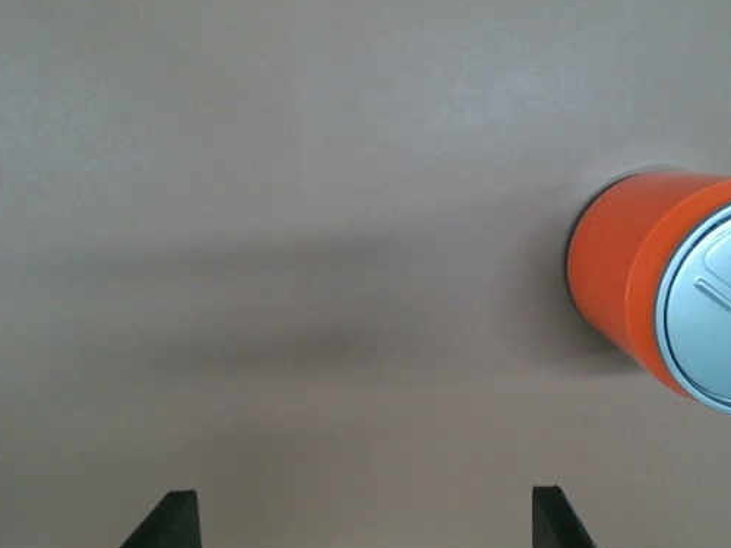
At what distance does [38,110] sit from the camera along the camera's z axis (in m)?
0.59

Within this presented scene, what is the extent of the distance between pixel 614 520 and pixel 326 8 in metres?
0.64

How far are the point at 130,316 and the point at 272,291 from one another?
15.9 centimetres

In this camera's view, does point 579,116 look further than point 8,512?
No

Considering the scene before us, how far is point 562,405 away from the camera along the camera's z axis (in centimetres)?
61.1

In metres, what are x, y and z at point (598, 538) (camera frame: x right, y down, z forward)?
(0.276, 0.314, 0.641)

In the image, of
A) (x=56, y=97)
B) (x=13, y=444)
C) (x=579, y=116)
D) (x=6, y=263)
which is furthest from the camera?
(x=13, y=444)

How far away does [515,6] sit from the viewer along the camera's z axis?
533 millimetres

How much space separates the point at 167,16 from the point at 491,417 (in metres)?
0.53

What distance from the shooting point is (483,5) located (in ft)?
1.76

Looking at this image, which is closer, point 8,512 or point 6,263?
point 6,263

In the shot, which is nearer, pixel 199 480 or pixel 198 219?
pixel 198 219

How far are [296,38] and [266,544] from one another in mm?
568

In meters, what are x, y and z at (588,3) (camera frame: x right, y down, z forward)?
(0.211, -0.257, 0.527)

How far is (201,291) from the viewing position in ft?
2.02

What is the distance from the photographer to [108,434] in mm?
661

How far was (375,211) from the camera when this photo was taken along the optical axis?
0.58 m

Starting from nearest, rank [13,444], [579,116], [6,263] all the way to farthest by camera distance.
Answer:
1. [579,116]
2. [6,263]
3. [13,444]

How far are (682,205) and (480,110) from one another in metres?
0.23

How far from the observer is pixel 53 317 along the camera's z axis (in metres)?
0.64

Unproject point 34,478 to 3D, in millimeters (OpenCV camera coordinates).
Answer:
(-389, 241, 681)

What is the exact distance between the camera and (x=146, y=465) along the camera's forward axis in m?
0.67

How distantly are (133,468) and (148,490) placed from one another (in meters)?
0.03
